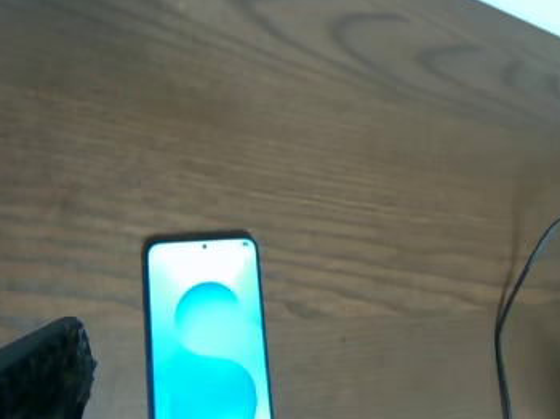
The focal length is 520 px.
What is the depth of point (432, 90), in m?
0.523
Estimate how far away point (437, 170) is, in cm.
49.8
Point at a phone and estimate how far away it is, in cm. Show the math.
Pixel: (208, 378)
Edge pixels: (147, 349), (264, 343)
Span in pixels = sqrt((264 - 147)^2 + (349 - 343)^2) = 117 px
Real span ≈ 7.3 cm
Depth = focal length * real span / span in pixels = 520 * 7.3 / 117 = 32.4 cm
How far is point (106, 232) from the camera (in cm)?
31.3
